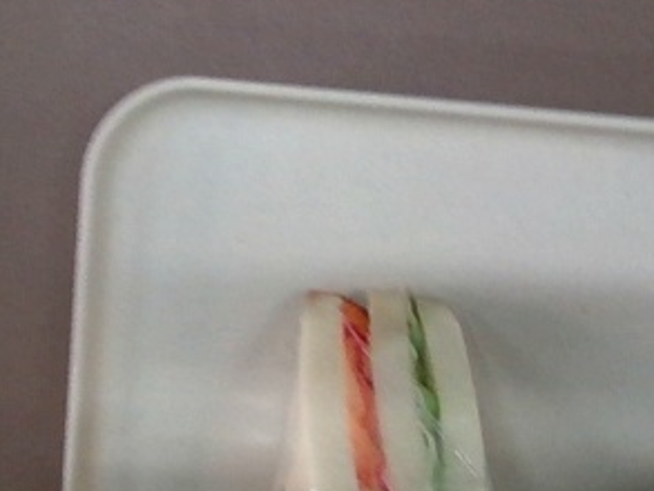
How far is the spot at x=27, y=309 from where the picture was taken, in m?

Around 0.280 m.

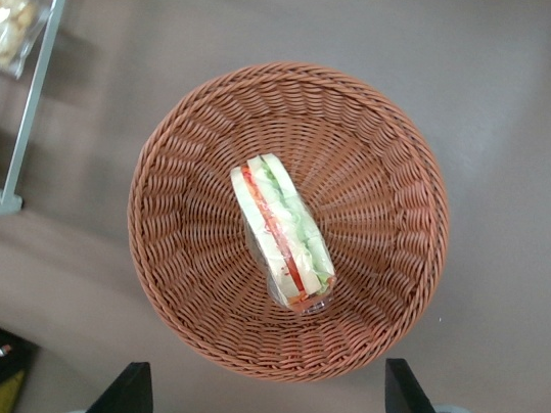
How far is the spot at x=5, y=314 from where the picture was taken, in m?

Around 0.465 m.

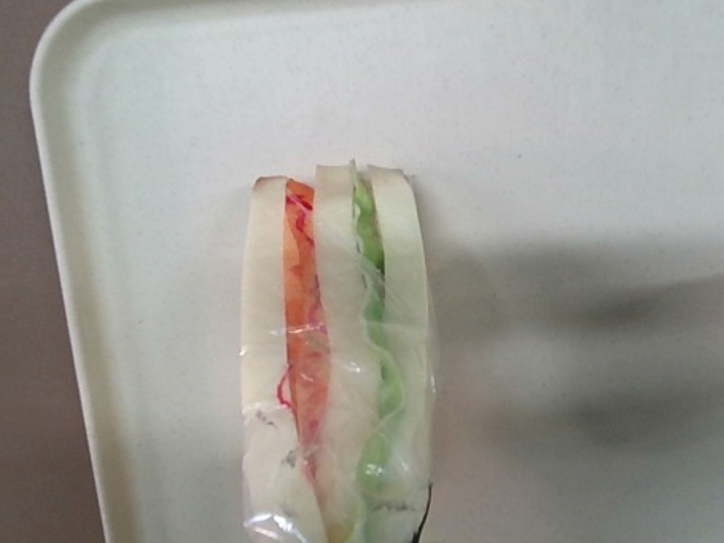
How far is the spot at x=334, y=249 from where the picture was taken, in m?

Around 0.169 m.

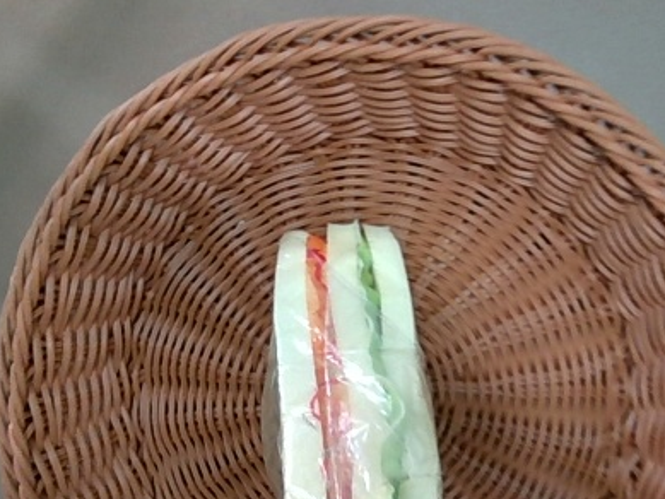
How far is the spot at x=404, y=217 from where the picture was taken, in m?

Around 0.284 m.

